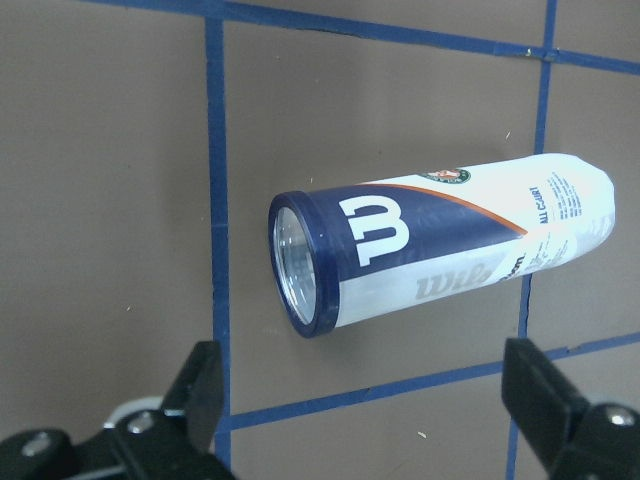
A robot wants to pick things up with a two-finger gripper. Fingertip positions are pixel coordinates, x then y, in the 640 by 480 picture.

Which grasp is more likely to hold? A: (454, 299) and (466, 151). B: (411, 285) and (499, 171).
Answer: A

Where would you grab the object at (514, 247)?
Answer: [[452, 151], [460, 298]]

